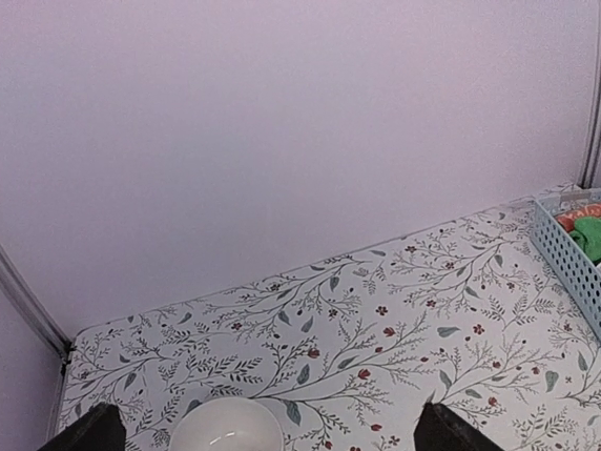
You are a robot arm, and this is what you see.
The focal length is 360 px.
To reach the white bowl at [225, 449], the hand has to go left.
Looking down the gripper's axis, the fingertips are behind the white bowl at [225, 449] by 15.8 cm.
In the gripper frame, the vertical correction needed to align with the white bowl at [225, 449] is 26.5 cm down.
